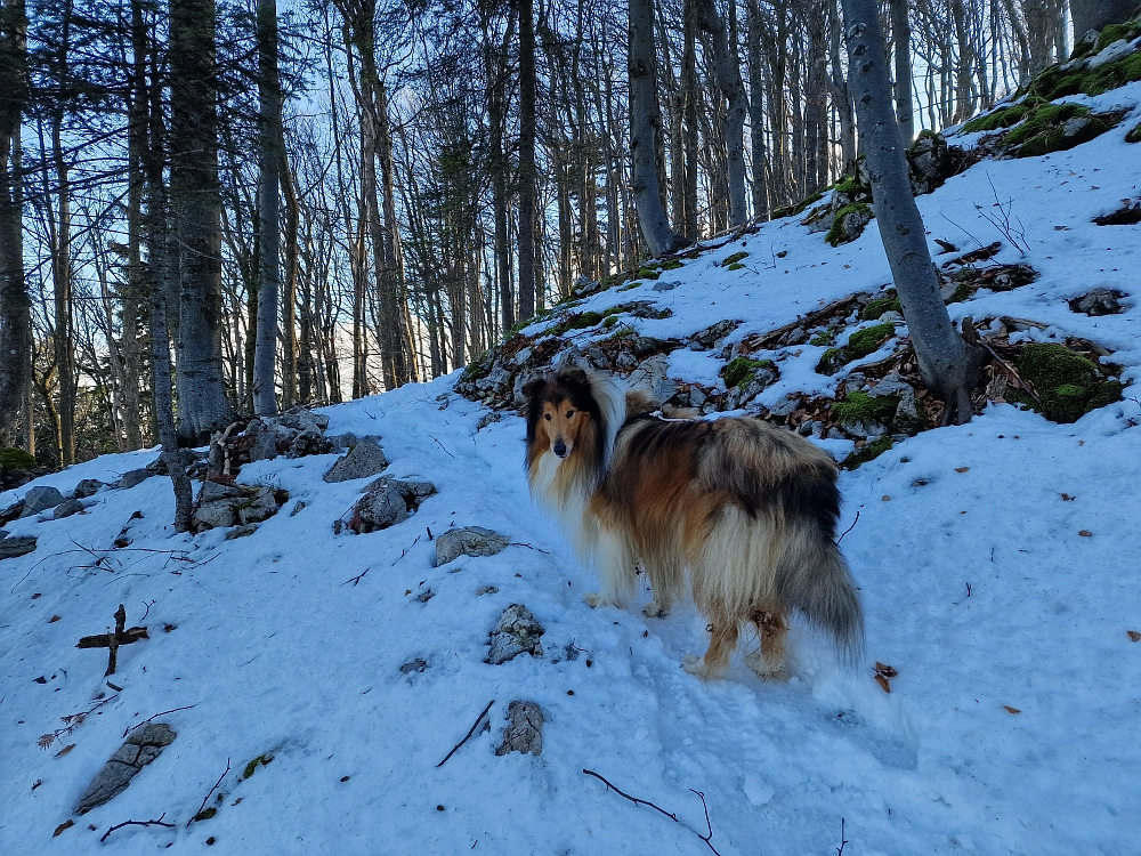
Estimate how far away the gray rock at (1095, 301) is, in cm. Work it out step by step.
Endpoints: (1068, 304), (1121, 296)
Physical size ≈ 39.2 cm
Apparent size = sqrt((1121 - 1068)^2 + (304 - 296)^2) = 54 px
Focal length ≈ 550 px
Distance from the camera = focal length * physical size / apparent size = 550 * 39.2 / 54 = 399.3 cm
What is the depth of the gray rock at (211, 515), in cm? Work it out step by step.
Endpoints: (192, 519), (235, 514)
Physical size ≈ 36.5 cm
Apparent size = sqrt((235 - 192)^2 + (519 - 514)^2) = 43 px
Distance from the camera = focal length * physical size / apparent size = 550 * 36.5 / 43 = 466.9 cm
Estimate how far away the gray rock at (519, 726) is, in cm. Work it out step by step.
Endpoints: (523, 701), (523, 753)
Physical size ≈ 22.1 cm
Apparent size = 753 - 701 = 52 px
Distance from the camera = focal length * physical size / apparent size = 550 * 22.1 / 52 = 233.8 cm
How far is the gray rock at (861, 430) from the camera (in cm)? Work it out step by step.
Endpoints: (842, 428), (887, 429)
Physical size ≈ 35.0 cm
Apparent size = sqrt((887 - 842)^2 + (429 - 428)^2) = 45 px
Distance from the camera = focal length * physical size / apparent size = 550 * 35.0 / 45 = 427.8 cm
